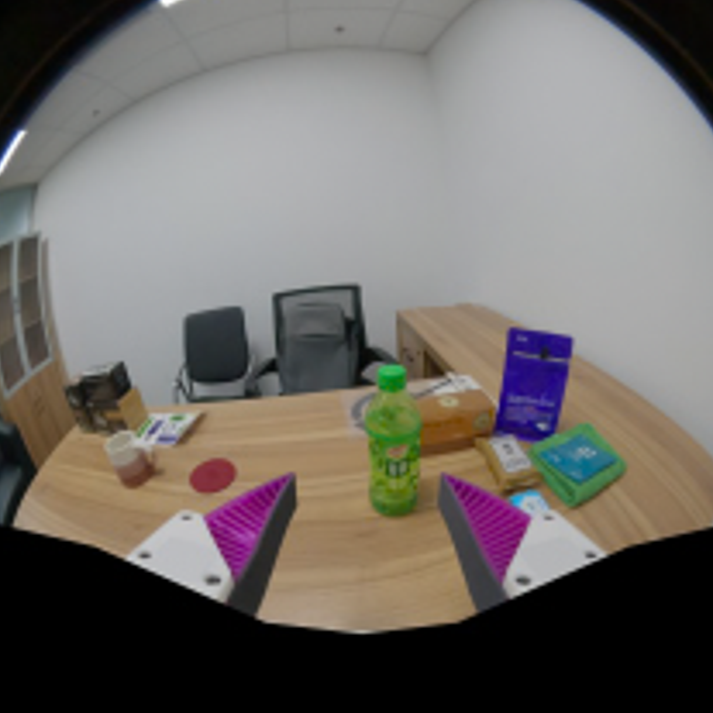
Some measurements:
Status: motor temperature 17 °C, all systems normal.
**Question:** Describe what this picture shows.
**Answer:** A two-jawed gripper is held over a wooden desk with a green bottle, a mug, a purple pouch and other small items on it, in an office with white walls.

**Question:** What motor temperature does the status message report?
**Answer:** The reported motor temperature is 17 °C.

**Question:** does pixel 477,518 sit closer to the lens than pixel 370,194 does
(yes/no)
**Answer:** Yes

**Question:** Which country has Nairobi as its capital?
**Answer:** Kenya

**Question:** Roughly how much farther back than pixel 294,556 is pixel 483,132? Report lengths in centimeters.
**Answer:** 66.7

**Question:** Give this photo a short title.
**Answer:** Gripper Over an Office Desk

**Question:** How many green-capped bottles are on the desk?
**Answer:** Just one

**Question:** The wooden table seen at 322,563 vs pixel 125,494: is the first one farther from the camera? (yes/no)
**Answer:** No

